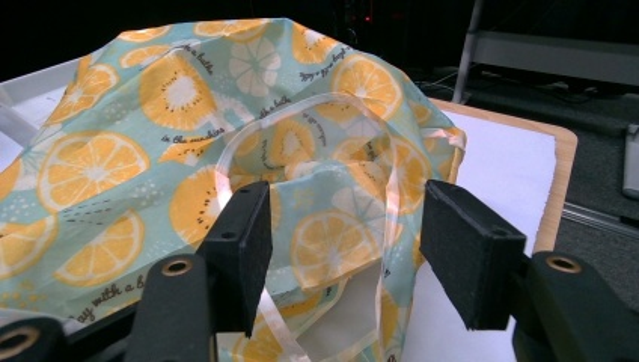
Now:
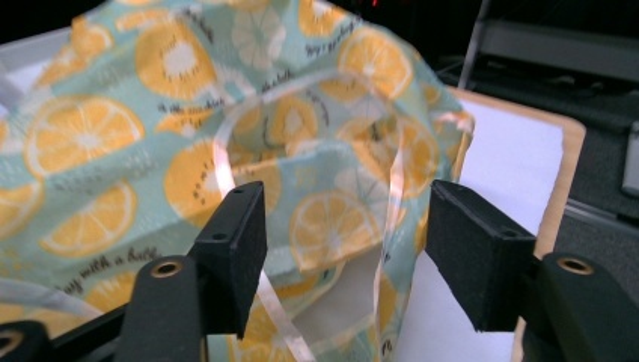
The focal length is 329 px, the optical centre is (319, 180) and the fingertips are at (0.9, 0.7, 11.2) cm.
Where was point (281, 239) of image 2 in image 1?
[282, 259]
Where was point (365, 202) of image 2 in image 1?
[363, 220]
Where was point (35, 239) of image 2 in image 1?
[50, 270]
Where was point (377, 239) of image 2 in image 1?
[376, 255]
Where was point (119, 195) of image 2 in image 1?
[128, 225]
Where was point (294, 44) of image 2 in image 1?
[289, 71]
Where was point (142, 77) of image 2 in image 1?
[146, 111]
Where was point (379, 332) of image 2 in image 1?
[383, 347]
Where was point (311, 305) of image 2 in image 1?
[315, 323]
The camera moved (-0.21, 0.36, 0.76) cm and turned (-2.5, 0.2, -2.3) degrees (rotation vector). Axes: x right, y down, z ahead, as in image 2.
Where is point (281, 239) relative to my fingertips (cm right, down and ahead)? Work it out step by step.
In image 1: (282, 259)
Lens distortion: small
Corrected for the turn = (282, 259) rotated by (2.5, -0.2, 2.3) degrees = (278, 242)
Parallax in x = 278 - 281 = -3 px, too small to triangulate
Depth ~ 16.3 cm
Right of the camera = (x - centre x) * depth / focal length = (281 - 319) * 16.3 / 329 = -1.9 cm
Down from the camera = (y - centre y) * depth / focal length = (239 - 180) * 16.3 / 329 = 2.9 cm
From the fingertips = (right, down, depth) - fingertips = (-1.9, 2.9, 16.3) - (0.9, 0.7, 11.2) = (-2.8, 2.2, 5.1) cm
Would the fingertips close on that exact spot? no
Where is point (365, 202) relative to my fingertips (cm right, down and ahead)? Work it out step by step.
In image 1: (363, 220)
Lens distortion: small
Corrected for the turn = (363, 220) rotated by (2.5, -0.2, 2.3) degrees = (360, 207)
Parallax in x = 360 - 365 = -5 px, too small to triangulate
Depth ~ 17.7 cm
Right of the camera = (x - centre x) * depth / focal length = (365 - 319) * 17.7 / 329 = 2.5 cm
Down from the camera = (y - centre y) * depth / focal length = (202 - 180) * 17.7 / 329 = 1.2 cm
From the fingertips = (right, down, depth) - fingertips = (2.5, 1.2, 17.7) - (0.9, 0.7, 11.2) = (1.6, 0.5, 6.5) cm
Would the fingertips close on that exact spot? no
